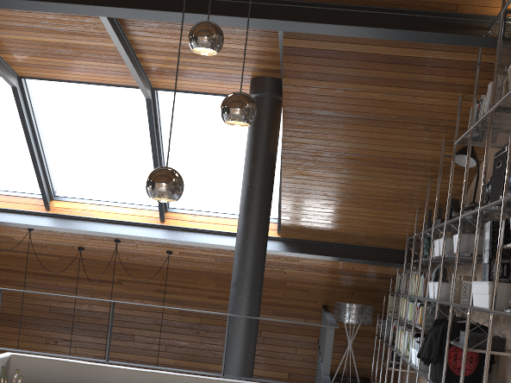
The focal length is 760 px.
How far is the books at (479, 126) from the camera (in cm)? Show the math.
Opposite edges: (480, 108), (474, 144)
Actual span ~ 26.0 cm
Span in pixels = sqrt((480 - 474)**2 + (144 - 108)**2) = 36 px
Depth = focal length * actual span / span in pixels = 760 * 26.0 / 36 = 548.9 cm
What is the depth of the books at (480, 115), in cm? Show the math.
Opposite edges: (481, 101), (482, 130)
Actual span ~ 19.8 cm
Span in pixels = sqrt((482 - 481)**2 + (130 - 101)**2) = 29 px
Depth = focal length * actual span / span in pixels = 760 * 19.8 / 29 = 518.9 cm
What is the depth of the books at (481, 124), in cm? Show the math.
Opposite edges: (478, 113), (476, 137)
Actual span ~ 16.6 cm
Span in pixels = sqrt((478 - 476)**2 + (137 - 113)**2) = 24 px
Depth = focal length * actual span / span in pixels = 760 * 16.6 / 24 = 525.7 cm
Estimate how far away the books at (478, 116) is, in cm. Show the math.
Opposite edges: (481, 99), (479, 134)
Actual span ~ 23.6 cm
Span in pixels = sqrt((481 - 479)**2 + (134 - 99)**2) = 35 px
Depth = focal length * actual span / span in pixels = 760 * 23.6 / 35 = 512.5 cm
